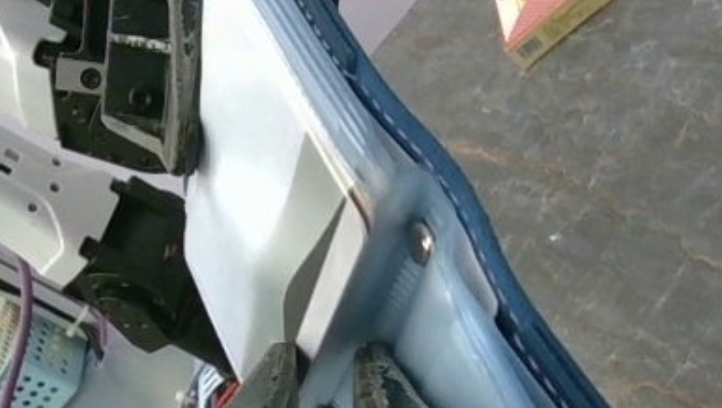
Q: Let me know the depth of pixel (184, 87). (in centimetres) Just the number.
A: 16.5
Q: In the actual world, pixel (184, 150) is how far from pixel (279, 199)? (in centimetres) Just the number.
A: 3.3
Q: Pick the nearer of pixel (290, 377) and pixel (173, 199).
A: pixel (290, 377)
